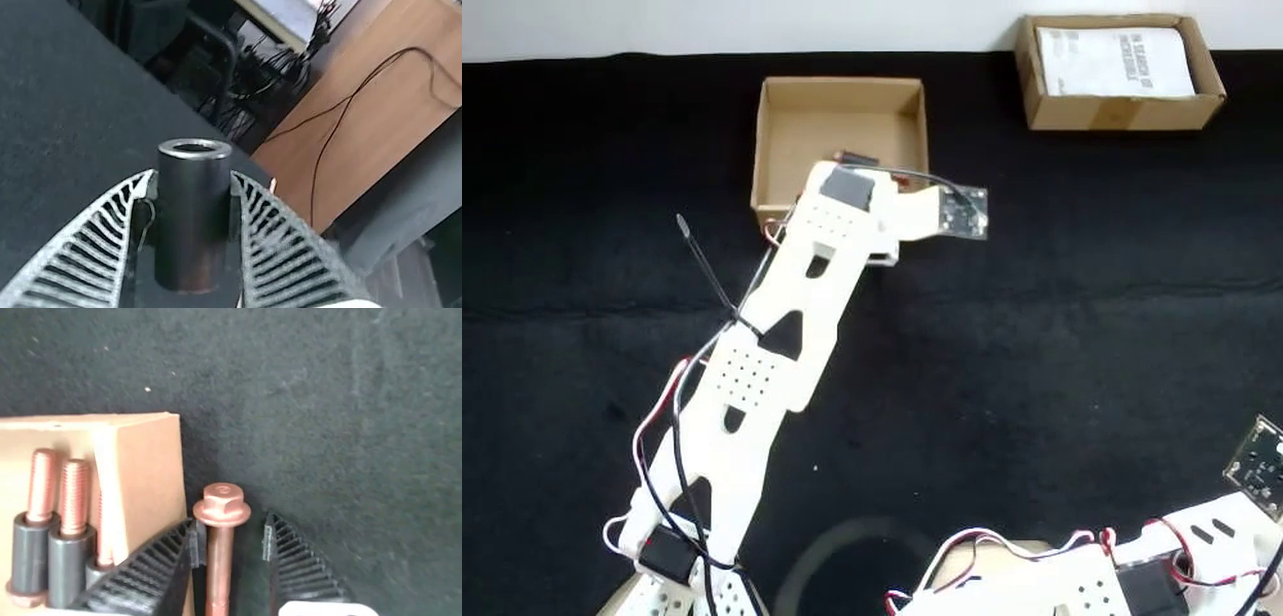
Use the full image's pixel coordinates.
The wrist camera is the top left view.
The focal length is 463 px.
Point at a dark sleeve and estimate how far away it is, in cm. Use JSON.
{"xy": [189, 225], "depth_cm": 12.1}
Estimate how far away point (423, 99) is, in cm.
102.9
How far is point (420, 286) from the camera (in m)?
1.57
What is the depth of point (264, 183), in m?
0.40
